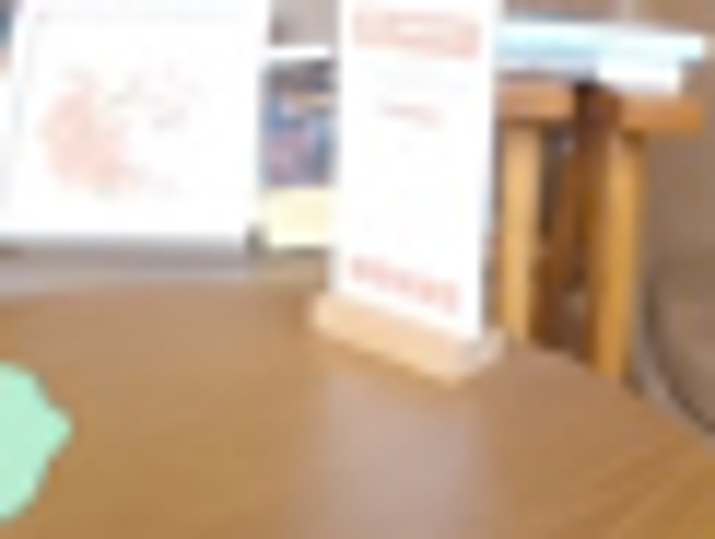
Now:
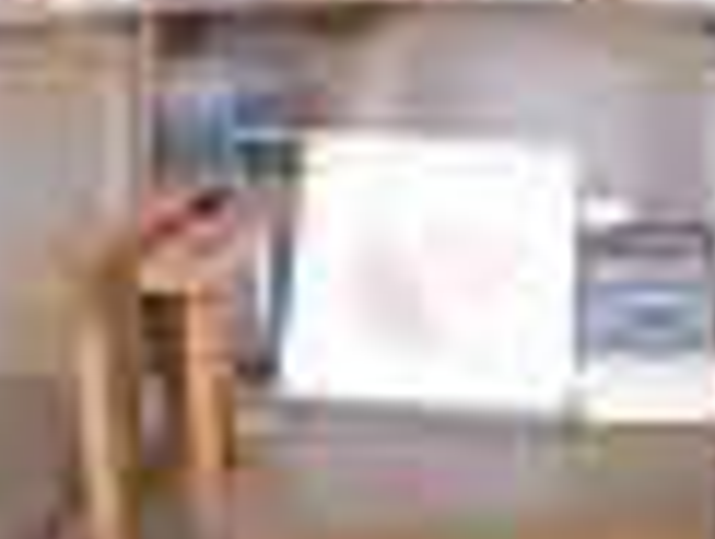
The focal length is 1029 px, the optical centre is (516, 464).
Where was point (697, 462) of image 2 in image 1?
hidden
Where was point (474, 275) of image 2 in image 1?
[168, 113]
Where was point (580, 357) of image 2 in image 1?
[264, 187]
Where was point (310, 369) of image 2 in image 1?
[8, 212]
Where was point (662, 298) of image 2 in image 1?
hidden
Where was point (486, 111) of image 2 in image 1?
out of view
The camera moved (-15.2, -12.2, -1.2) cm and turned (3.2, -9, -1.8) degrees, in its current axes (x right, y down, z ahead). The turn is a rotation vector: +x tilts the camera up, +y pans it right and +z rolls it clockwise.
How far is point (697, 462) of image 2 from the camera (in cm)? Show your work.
In image 1: hidden, so can't triangulate
Depth ≈ 97.1 cm
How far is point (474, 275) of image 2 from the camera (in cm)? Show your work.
In image 1: (168, 113)
Lens distortion: too large to triangulate
Depth ≈ 107.1 cm
